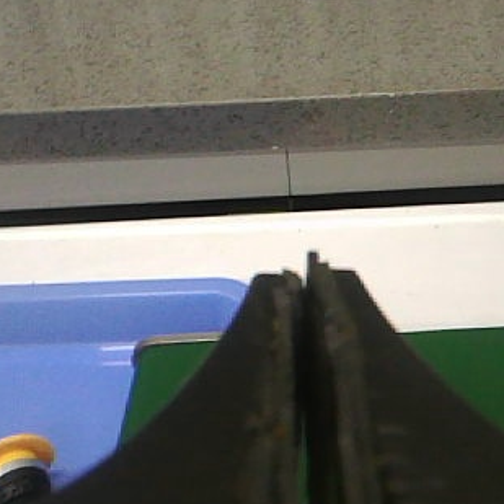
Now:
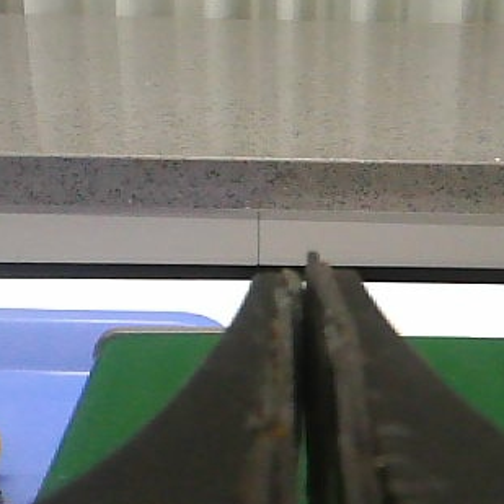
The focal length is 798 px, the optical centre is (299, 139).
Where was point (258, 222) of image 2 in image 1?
[287, 156]
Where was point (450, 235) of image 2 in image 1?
[487, 158]
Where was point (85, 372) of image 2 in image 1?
[129, 342]
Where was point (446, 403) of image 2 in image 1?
on the gripper
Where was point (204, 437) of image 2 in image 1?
on the gripper
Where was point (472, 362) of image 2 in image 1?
out of view
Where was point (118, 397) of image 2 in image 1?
hidden
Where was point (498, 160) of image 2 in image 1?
out of view
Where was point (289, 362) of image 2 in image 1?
on the gripper
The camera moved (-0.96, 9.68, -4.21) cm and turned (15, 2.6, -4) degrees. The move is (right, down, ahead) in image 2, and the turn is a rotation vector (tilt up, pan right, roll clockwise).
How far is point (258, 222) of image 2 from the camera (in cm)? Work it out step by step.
In image 1: (287, 156)
Lens distortion: small
Without the rotation = (287, 156) rotated by (-15, -2.6, 4) degrees = (241, 369)
Disparity in y = 369 − 222 = 147 px
Pixels from centre = 369 − 139 = 230 px
Depth = (focal length × move down − pixels from centre × move ahead) / disparity = (798 × 9.68 − 230 × (-4.21)) / 147 = (7724.64 − (-968.3)) / 147 = 8692.94 / 147 = 59.1 cm
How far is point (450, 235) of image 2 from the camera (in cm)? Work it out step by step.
In image 1: (487, 158)
Lens distortion: small
Without the rotation = (487, 158) rotated by (-15, -2.6, 4) degrees = (447, 384)
Disparity in y = 384 − 235 = 149 px
Pixels from centre = 384 − 139 = 245 px
Depth = (focal length × move down − pixels from centre × move ahead) / disparity = (798 × 9.68 − 245 × (-4.21)) / 149 = (7724.64 − (-1031.45)) / 149 = 8756.09 / 149 = 58.8 cm
